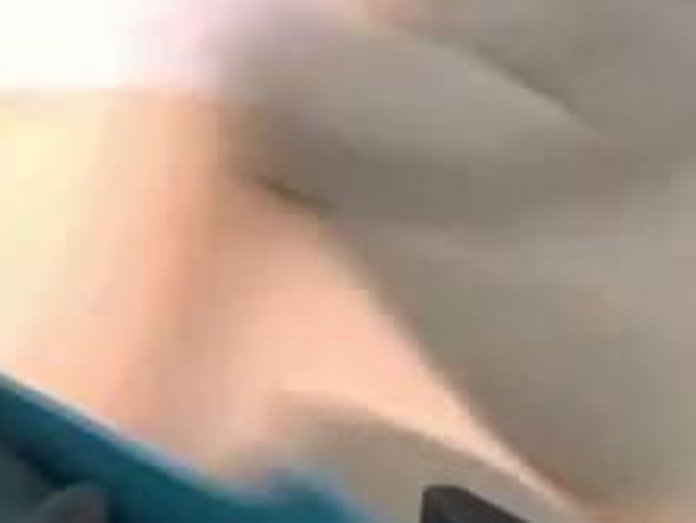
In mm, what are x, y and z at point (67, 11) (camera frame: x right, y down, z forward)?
(-104, -92, 375)

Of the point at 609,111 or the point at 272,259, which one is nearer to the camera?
the point at 272,259

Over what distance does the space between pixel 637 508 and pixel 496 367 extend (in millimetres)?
58

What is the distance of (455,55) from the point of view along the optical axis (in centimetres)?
38.2

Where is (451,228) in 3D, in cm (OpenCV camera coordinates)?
(3.2, -1.0, 34.9)

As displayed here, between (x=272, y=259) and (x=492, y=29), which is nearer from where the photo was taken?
(x=272, y=259)

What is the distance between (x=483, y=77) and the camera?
378mm

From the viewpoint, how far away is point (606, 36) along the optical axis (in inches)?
15.40

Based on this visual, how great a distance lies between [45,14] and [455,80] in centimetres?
15.0

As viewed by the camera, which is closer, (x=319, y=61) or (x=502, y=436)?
(x=502, y=436)

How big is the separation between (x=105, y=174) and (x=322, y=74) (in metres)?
0.086

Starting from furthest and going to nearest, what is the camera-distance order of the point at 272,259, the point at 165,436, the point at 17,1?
the point at 17,1
the point at 272,259
the point at 165,436

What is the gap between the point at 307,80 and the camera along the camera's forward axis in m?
0.371

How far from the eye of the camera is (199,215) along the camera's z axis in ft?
1.120

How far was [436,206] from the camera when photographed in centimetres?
35.2

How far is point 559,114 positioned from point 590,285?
2.56 inches

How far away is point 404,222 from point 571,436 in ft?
0.285

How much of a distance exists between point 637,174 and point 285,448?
15.3 centimetres

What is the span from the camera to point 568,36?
15.34 inches

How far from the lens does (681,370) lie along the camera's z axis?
334mm

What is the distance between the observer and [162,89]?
14.28 inches

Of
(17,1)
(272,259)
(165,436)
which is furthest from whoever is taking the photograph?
(17,1)

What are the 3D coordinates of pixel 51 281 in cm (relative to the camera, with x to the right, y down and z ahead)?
(-9.7, 0.6, 32.4)
